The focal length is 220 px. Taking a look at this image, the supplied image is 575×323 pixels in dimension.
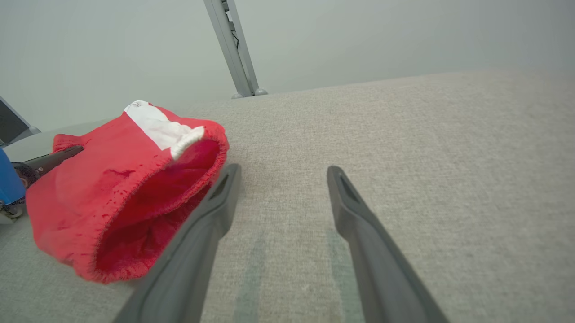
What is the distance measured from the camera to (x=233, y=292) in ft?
0.40

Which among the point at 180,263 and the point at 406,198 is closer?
the point at 180,263

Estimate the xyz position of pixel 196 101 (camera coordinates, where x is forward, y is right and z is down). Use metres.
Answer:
(0.675, -0.276, -0.180)

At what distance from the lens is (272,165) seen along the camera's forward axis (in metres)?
0.19

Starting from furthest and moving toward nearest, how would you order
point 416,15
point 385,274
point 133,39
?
point 133,39 > point 416,15 > point 385,274

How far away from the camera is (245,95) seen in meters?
0.65

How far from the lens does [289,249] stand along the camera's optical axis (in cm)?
13.4

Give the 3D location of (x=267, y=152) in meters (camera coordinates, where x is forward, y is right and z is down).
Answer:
(0.208, -0.018, -0.007)

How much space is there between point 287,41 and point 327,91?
1.023ft

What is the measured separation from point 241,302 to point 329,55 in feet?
1.83

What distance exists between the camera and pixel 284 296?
4.57 inches

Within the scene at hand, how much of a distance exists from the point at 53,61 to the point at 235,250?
0.94 meters

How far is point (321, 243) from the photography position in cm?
13.2

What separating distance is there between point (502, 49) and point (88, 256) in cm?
74.2

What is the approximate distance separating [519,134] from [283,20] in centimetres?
49.3

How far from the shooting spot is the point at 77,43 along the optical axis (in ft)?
1.96

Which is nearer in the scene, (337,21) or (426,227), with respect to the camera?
(426,227)

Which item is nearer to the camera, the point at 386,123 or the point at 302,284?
the point at 302,284

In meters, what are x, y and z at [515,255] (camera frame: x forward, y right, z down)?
(0.109, 0.120, 0.050)

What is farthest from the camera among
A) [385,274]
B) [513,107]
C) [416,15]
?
[416,15]

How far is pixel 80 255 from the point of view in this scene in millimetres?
101

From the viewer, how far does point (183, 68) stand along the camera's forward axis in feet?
2.00

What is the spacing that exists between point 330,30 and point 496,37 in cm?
36.0
